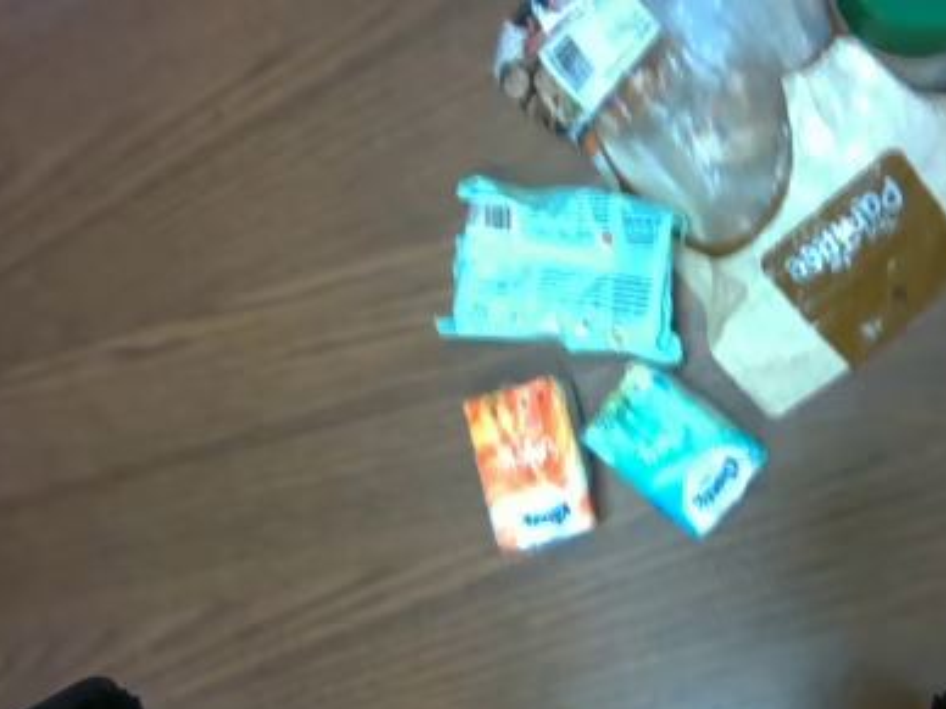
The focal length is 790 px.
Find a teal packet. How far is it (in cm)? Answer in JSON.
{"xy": [564, 266], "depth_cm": 37.1}
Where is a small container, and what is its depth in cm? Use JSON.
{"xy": [927, 37], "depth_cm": 28.0}
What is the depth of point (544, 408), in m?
0.376
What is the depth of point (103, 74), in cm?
44.5
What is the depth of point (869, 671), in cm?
37.1
